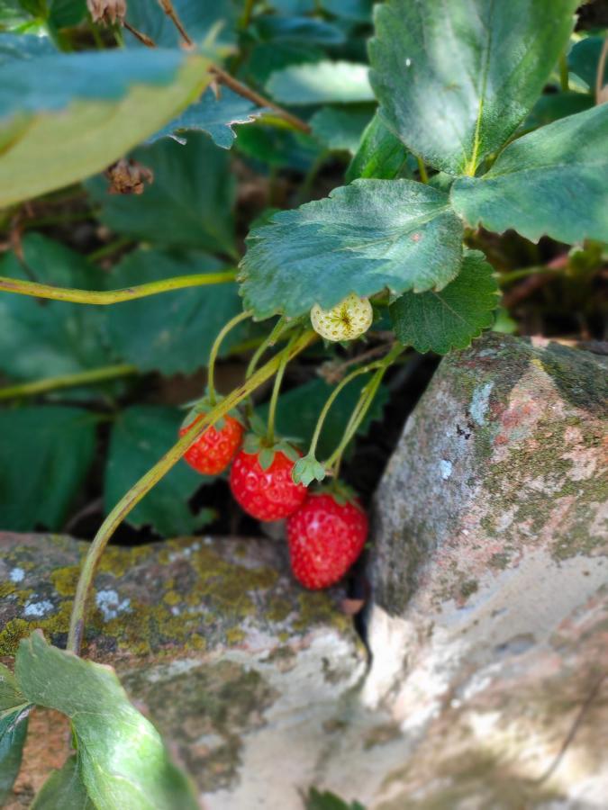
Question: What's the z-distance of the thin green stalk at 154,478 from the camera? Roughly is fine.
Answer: ~0.30 metres

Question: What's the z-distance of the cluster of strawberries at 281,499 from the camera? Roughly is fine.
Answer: ~0.33 metres

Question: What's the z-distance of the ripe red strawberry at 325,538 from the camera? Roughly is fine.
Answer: ~0.33 metres

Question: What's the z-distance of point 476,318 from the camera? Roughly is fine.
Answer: ~0.29 metres

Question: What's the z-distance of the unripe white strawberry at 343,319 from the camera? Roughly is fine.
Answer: ~0.29 metres

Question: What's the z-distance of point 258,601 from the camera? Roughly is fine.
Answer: ~0.34 metres

